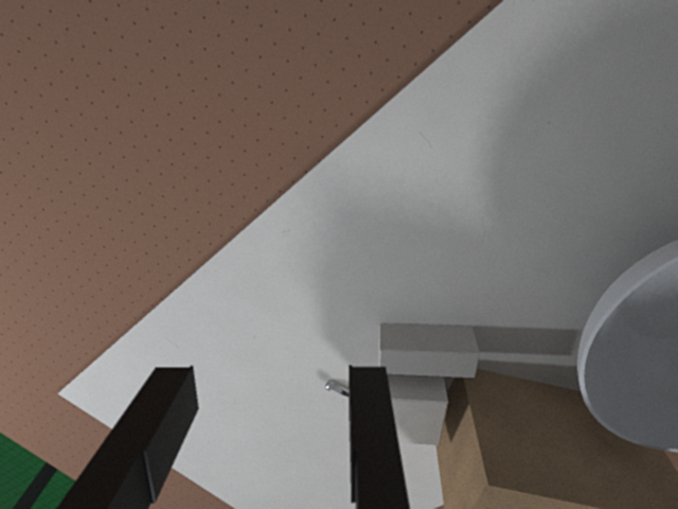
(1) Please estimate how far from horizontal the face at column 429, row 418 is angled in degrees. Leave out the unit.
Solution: 0
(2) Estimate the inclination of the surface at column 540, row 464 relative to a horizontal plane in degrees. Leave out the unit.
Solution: 90
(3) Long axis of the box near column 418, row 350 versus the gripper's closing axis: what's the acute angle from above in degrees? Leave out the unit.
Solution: 1
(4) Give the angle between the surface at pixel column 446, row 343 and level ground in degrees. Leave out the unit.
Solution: 90
